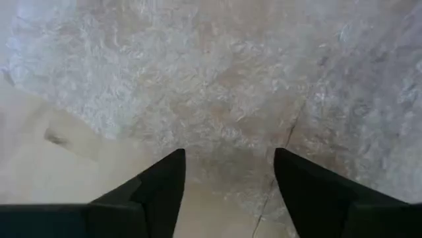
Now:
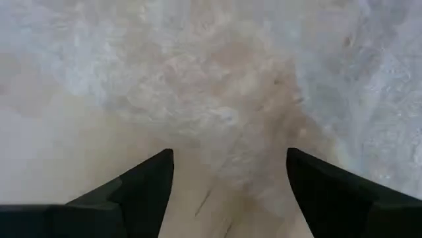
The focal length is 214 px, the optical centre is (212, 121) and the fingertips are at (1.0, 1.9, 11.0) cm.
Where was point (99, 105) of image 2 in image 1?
[138, 146]
